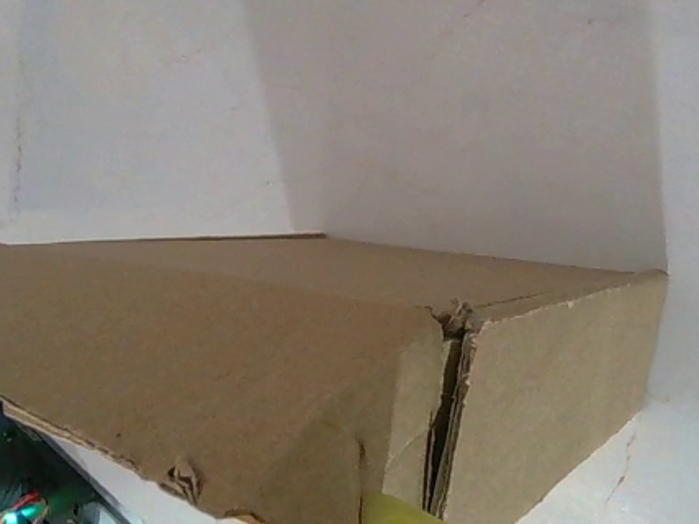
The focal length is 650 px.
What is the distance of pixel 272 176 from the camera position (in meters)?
0.329

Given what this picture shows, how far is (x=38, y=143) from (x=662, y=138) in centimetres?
41.7

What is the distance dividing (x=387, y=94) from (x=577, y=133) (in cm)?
8.6

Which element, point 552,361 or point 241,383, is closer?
point 241,383

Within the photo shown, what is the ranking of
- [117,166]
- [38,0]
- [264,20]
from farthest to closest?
[38,0] → [117,166] → [264,20]

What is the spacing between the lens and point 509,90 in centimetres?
25.0

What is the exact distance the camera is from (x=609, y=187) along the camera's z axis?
9.02 inches

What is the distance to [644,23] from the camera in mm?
220

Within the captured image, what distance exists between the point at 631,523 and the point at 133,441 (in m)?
0.214

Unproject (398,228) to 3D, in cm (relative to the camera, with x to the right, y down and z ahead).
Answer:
(2.2, -1.4, 28.4)

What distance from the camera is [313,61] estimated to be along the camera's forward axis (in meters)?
0.308

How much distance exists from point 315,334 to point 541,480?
0.085 m

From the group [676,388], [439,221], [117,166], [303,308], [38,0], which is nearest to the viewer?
[303,308]

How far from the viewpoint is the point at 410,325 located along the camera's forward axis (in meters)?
0.097

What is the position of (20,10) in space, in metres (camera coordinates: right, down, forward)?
(-0.237, -0.180, 0.471)

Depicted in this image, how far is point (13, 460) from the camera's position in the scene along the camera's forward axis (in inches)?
19.12

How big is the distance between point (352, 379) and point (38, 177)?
45.8 centimetres

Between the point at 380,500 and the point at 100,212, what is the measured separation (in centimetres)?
38.3

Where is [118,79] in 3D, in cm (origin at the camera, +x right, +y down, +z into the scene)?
(-14.2, -11.2, 40.3)

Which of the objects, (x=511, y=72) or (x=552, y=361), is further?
(x=511, y=72)

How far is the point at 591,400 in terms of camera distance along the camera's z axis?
169 mm

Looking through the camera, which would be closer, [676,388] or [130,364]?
[130,364]

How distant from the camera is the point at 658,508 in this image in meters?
0.223
